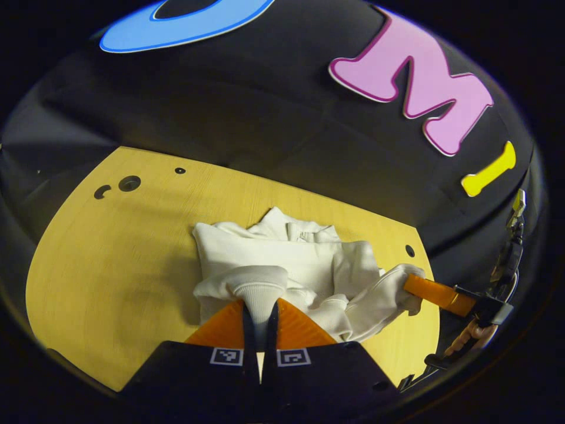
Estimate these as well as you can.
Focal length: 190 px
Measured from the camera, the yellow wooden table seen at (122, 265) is 219 mm away.
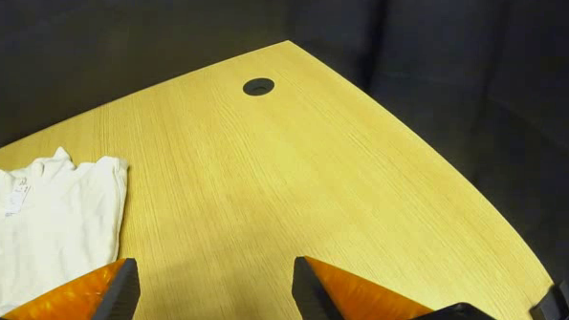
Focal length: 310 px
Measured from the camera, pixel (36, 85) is 394 mm away.
